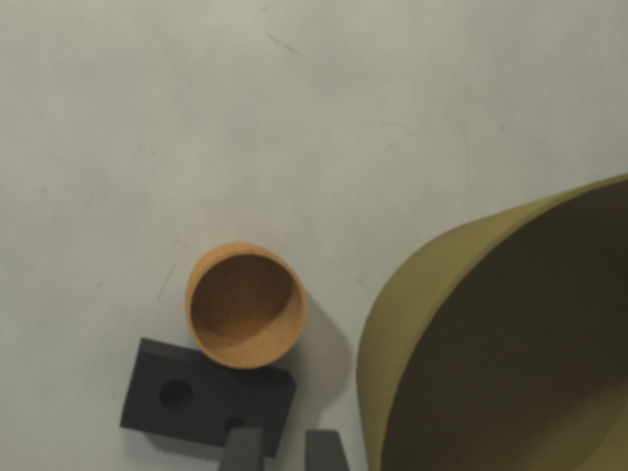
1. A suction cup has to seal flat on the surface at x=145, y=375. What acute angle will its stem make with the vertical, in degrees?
0
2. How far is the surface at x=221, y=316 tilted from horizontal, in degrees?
0
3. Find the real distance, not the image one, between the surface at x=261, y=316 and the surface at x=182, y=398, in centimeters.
5.2
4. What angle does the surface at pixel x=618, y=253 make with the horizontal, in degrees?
76
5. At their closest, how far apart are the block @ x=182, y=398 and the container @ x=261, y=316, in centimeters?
0.6
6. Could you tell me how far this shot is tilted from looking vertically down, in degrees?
15
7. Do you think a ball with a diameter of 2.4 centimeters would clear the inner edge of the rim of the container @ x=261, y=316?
yes
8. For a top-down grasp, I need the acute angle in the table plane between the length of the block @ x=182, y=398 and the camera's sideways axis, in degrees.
17
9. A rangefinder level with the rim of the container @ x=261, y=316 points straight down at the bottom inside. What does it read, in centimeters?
3.3
